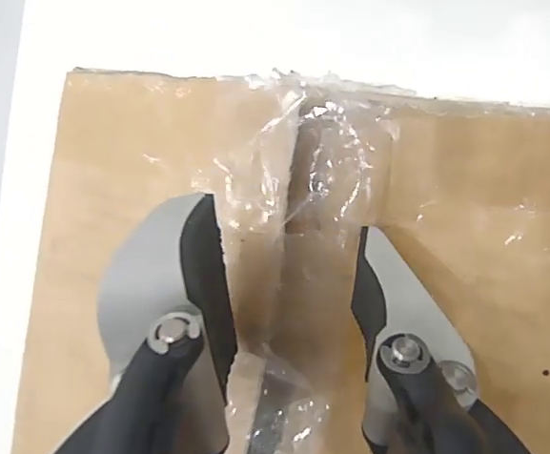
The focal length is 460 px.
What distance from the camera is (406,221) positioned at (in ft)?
0.379

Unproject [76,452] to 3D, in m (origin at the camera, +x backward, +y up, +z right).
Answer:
(-0.078, -0.039, -0.034)

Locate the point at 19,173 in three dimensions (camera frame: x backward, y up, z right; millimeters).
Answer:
(-496, 58, -275)

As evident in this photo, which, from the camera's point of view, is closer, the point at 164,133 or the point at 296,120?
the point at 296,120

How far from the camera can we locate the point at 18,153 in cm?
49.7

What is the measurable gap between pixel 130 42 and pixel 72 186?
27.7 centimetres

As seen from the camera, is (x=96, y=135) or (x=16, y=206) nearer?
(x=96, y=135)

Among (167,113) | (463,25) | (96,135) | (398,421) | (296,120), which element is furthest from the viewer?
(463,25)

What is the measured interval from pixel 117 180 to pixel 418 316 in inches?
4.77

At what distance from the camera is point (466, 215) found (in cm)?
10.9

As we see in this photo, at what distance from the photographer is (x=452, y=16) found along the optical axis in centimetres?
27.3

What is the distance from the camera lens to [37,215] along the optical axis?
1.563ft

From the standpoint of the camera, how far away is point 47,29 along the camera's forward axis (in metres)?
0.477

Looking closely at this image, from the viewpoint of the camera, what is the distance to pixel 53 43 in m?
0.471

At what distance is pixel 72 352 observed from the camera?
174 millimetres

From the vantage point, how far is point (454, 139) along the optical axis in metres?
0.114

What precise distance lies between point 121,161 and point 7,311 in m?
0.422

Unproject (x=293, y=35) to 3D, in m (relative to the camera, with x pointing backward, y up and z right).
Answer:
(-0.329, 0.137, 0.013)

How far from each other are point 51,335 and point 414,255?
0.147 meters

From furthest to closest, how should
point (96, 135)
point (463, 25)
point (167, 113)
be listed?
1. point (463, 25)
2. point (96, 135)
3. point (167, 113)

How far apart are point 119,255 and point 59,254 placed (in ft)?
0.294

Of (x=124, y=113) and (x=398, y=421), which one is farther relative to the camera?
(x=124, y=113)

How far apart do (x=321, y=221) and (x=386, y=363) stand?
0.164 feet
